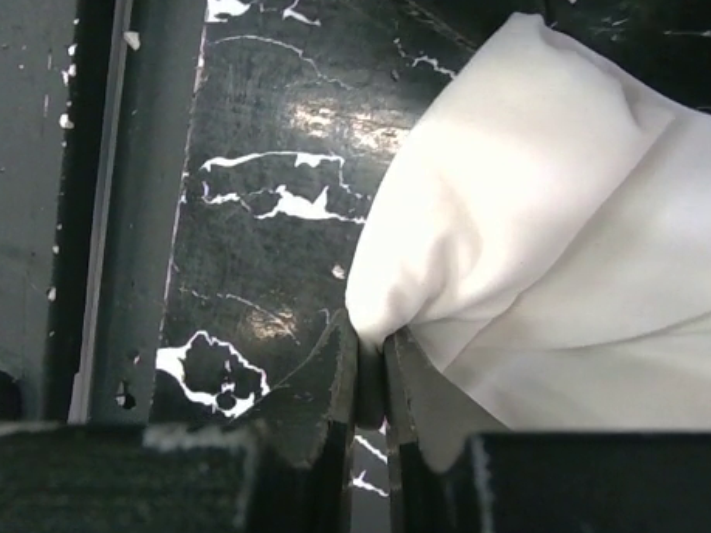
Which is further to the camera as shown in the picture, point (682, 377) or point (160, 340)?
point (160, 340)

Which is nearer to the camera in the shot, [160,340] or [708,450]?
[708,450]

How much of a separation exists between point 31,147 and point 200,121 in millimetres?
64

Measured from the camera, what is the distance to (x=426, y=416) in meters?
0.085

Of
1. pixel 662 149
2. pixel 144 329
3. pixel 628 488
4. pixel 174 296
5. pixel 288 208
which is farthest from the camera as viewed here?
pixel 144 329

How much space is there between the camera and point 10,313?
0.211m

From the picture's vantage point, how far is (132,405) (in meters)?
0.226

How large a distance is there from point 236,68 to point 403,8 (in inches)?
1.93

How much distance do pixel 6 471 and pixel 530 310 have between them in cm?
12.1

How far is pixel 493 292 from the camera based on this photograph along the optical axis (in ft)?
0.429

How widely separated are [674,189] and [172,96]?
14.7cm

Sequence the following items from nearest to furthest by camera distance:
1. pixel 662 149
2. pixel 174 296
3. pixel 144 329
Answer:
pixel 662 149 < pixel 174 296 < pixel 144 329

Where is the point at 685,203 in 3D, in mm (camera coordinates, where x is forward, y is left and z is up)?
(121, -68, 13)

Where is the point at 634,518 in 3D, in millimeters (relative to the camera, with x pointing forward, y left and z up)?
(31, -14, -13)

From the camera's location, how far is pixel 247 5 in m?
0.159

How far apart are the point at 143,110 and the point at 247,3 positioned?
0.059 m

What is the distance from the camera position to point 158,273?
0.683 ft

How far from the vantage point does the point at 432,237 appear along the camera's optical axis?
0.124 m

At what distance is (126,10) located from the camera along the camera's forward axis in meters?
0.191

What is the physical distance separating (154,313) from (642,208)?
0.522 feet

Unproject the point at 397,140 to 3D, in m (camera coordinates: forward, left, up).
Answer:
(0.150, -0.010, 0.031)

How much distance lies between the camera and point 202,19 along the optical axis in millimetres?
182

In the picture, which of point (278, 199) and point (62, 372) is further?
point (62, 372)
